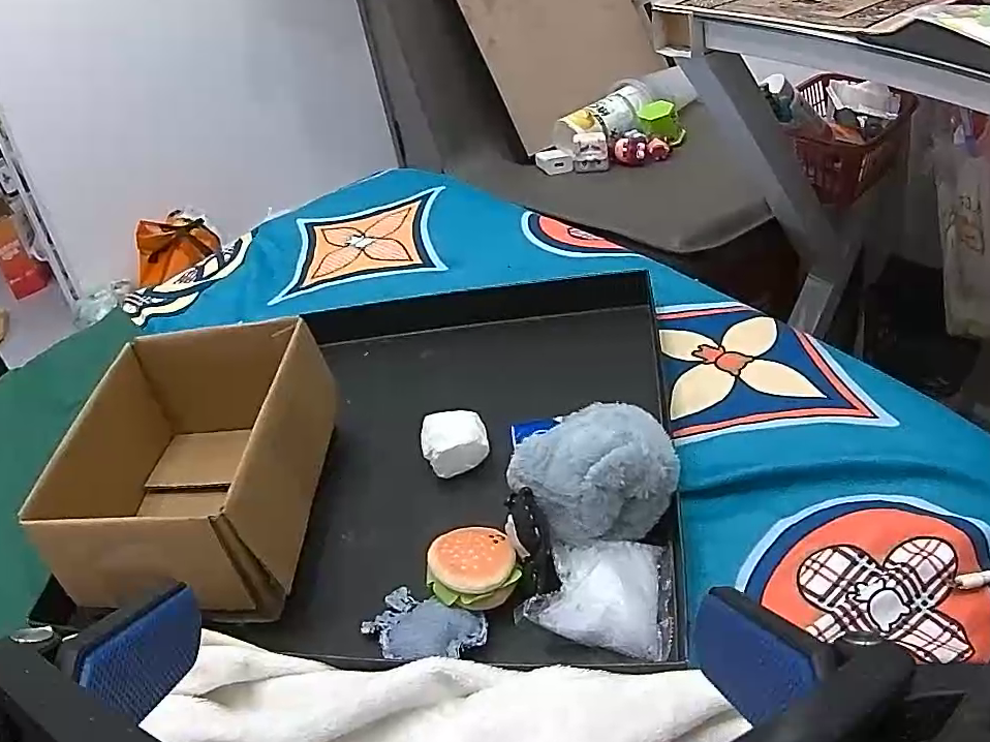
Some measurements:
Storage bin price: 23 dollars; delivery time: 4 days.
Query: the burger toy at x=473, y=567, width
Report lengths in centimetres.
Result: around 5.1 cm
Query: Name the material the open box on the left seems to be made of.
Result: Brown cardboard
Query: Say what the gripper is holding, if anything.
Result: The gripper is not holding anything; its blue-padded jaws are open.
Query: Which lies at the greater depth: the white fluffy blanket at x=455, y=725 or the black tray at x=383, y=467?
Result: the black tray
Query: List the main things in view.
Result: There is an open cardboard box, a black tray, a toy burger, a fluffy grey-blue item, a white lump, a clear bag with white contents, a ragged blue scrap, a patterned teal cloth and a white blanket.
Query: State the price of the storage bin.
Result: 23 dollars
